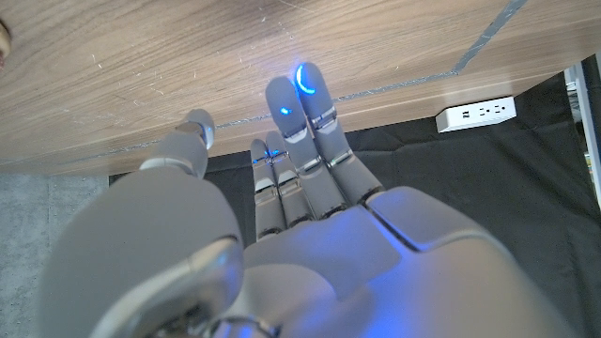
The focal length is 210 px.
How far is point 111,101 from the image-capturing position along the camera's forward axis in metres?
0.309

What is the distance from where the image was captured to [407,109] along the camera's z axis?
493mm

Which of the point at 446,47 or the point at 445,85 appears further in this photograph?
the point at 445,85

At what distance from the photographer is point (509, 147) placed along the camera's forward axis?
520mm

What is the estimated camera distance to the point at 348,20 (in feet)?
0.682

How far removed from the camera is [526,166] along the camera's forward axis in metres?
0.507

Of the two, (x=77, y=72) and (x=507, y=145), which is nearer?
(x=77, y=72)

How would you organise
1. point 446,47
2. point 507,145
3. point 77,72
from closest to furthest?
point 77,72
point 446,47
point 507,145

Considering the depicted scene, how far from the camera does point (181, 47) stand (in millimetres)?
218

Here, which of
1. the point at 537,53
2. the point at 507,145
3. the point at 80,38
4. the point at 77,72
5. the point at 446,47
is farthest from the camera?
the point at 507,145

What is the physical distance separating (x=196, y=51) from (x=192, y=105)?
140 millimetres

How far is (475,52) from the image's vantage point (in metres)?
0.289

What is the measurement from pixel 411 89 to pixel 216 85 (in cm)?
34.1

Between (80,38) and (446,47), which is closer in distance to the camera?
(80,38)

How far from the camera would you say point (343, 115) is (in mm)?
487

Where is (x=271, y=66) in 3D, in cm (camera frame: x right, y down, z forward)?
(-3.1, -12.7, 26.9)

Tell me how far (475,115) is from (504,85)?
85 mm

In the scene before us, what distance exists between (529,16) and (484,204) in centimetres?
43.2

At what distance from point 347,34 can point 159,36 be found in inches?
7.49

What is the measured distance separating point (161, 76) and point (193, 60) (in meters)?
0.056

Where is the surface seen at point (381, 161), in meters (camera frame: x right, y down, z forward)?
(0.248, -0.034, 0.608)

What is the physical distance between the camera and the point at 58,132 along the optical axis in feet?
1.306

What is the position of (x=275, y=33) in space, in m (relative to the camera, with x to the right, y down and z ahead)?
(-0.021, -0.132, 0.214)
